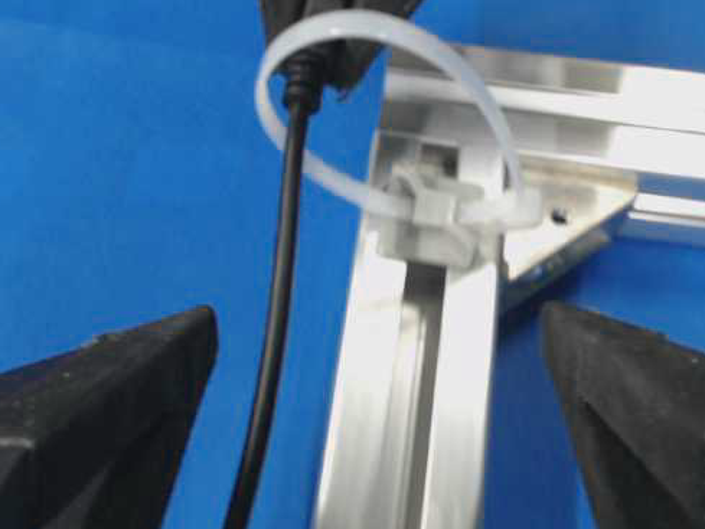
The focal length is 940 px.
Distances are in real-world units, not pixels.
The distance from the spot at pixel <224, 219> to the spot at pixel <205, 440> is 0.053 meters.
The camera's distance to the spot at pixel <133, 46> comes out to 0.244 meters.
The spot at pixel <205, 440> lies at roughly 0.193 meters from the camera.
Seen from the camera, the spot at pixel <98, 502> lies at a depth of 0.126 meters.
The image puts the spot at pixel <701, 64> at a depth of 0.243 meters.
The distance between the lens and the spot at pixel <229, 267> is 0.213 meters.
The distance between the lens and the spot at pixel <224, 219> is 0.219 meters.
